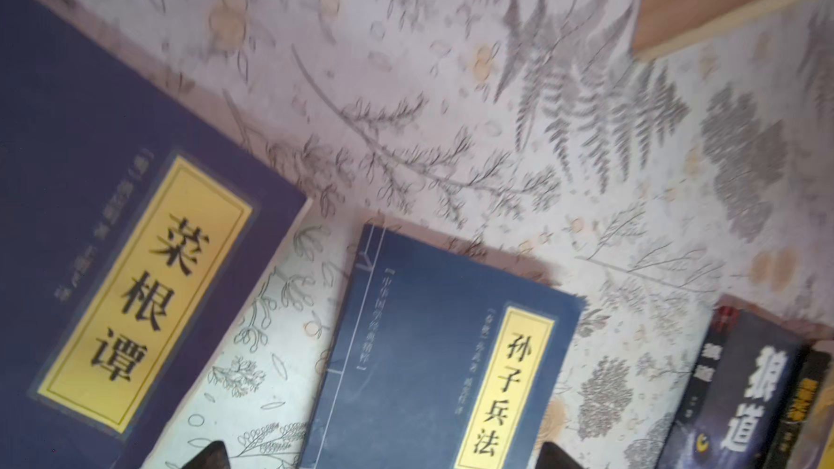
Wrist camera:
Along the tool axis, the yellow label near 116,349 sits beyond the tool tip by 3 centimetres.
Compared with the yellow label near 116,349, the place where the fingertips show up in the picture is lower.
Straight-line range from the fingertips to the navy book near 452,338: 8 centimetres.
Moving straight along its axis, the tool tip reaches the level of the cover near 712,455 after 11 centimetres.
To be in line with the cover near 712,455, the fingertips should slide 28 centimetres to the right.
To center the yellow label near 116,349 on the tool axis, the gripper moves 10 centimetres to the left and 1 centimetre up.
